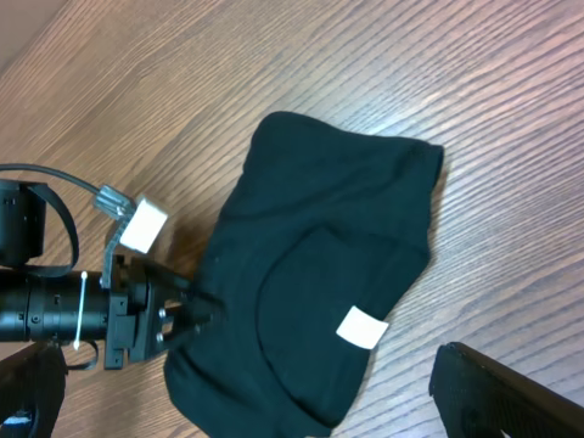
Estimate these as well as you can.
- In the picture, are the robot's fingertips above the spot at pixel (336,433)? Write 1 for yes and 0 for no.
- 1
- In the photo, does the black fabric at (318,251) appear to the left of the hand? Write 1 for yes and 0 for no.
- 0
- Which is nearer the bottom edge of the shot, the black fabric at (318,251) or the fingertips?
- the fingertips
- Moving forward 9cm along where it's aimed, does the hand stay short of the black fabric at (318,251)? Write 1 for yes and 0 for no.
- 1
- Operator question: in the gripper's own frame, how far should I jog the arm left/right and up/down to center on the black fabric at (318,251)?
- right 6.0cm and down 9.9cm
